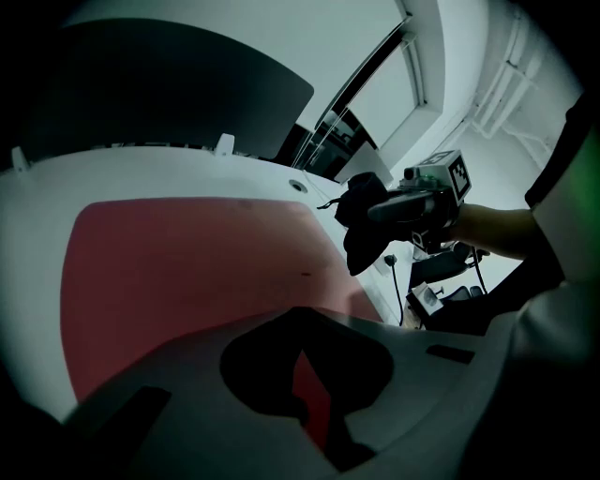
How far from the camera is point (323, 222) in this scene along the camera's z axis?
354mm

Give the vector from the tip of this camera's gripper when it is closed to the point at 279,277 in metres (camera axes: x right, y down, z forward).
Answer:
(-0.035, -0.001, 0.081)

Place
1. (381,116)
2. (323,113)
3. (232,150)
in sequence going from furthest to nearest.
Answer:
1. (381,116)
2. (323,113)
3. (232,150)

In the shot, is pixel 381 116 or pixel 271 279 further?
pixel 381 116

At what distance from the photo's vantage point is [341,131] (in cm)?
80.1

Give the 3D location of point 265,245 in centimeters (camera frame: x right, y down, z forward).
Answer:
(-5.1, 0.9, 21.2)

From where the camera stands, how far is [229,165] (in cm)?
28.7

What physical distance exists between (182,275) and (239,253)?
7.4cm

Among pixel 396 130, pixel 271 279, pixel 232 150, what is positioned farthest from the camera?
pixel 396 130

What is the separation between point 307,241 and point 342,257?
9.3cm

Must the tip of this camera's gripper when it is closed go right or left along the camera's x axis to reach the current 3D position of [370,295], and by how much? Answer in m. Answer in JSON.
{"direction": "right", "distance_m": 0.146}

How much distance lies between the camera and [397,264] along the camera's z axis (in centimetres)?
47.1

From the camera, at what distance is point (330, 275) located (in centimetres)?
24.8

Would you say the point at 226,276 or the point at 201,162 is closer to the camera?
the point at 226,276

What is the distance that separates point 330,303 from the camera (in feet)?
0.684

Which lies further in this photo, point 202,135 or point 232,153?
point 232,153

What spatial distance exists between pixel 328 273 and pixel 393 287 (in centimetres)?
25.3

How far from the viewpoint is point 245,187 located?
27.1 centimetres

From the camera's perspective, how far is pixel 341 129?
786 mm

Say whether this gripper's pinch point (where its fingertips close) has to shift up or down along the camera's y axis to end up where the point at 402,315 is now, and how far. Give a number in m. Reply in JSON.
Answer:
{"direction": "down", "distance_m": 0.131}

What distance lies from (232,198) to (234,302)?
0.176 m

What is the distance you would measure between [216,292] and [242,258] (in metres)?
0.056

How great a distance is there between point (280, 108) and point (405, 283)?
0.653m

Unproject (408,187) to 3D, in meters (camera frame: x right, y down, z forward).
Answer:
(0.182, -0.085, 0.195)

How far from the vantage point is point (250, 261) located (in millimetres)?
181

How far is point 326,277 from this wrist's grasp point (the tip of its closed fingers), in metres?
0.136

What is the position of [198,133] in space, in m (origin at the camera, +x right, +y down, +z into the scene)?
(-0.218, -0.228, 0.225)
